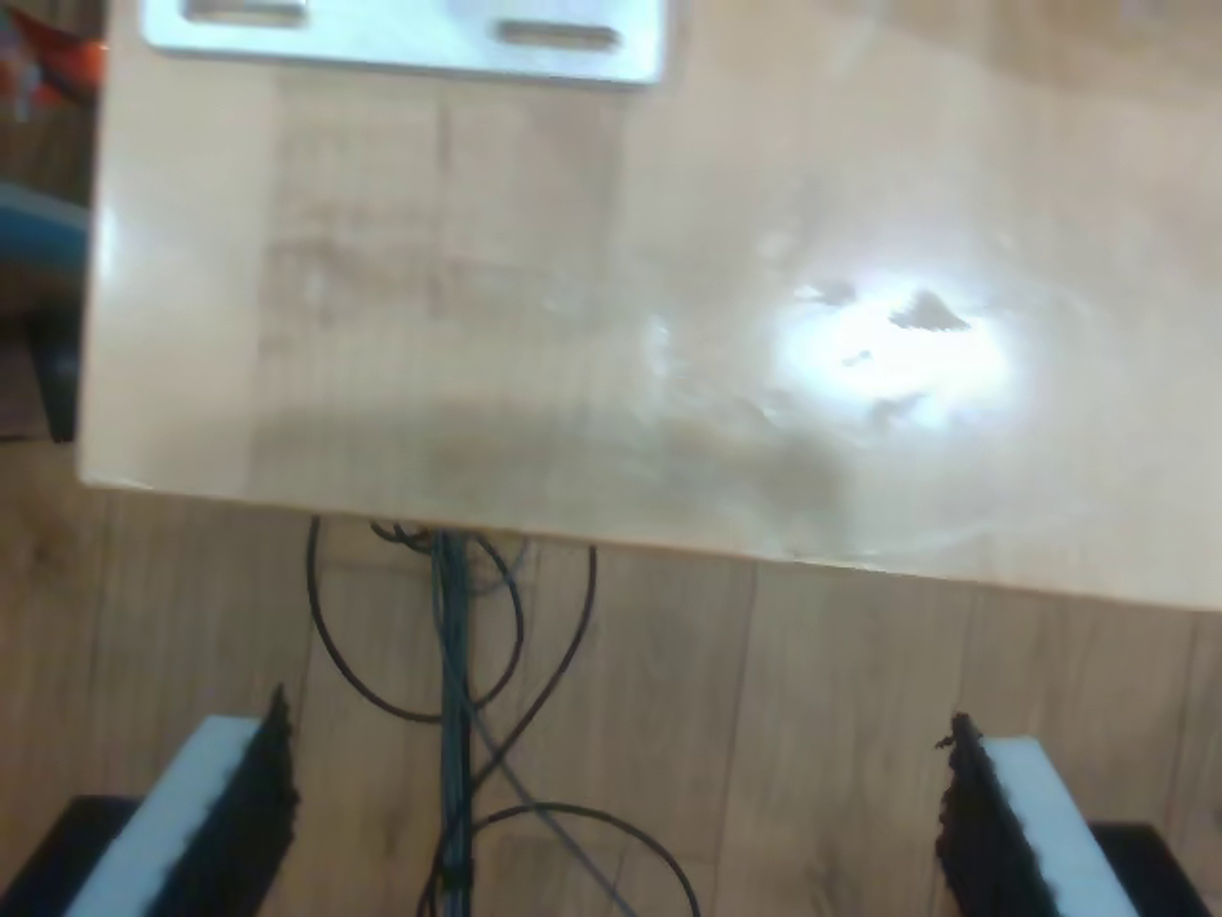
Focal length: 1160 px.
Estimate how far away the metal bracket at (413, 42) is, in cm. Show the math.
True size ≈ 13.0 cm
Opposite edges: (146, 42), (665, 42)
Size in the image = 665 - 146 = 519 px
Distance from the camera = focal length * true size / size in the image = 1160 * 13.0 / 519 = 29.1 cm
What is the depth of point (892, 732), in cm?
108.7
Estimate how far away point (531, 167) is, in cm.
29.9
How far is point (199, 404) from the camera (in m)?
0.30
